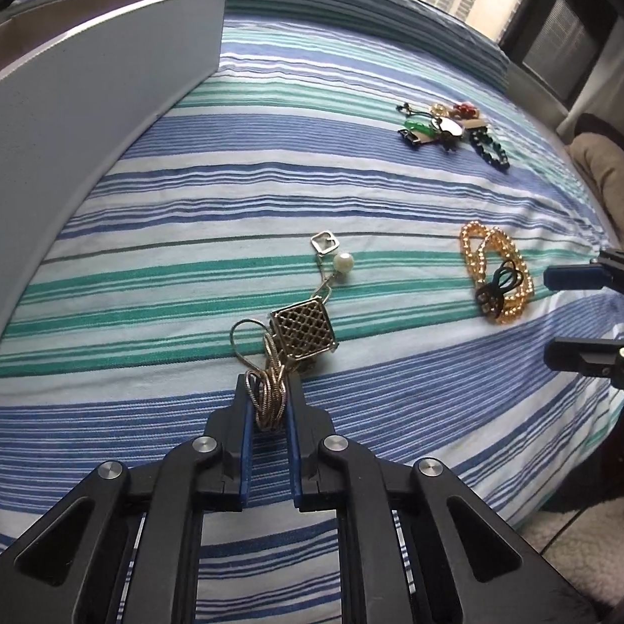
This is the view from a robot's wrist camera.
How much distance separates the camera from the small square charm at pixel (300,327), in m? It's 0.130 m away.
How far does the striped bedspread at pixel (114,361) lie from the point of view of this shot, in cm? Its depth is about 12.2 cm.
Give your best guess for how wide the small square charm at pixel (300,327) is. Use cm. That'd be about 2.5 cm.
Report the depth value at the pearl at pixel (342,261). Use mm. Estimated at 154 mm.
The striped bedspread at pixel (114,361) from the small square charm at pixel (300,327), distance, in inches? It comes to 3.3 in.
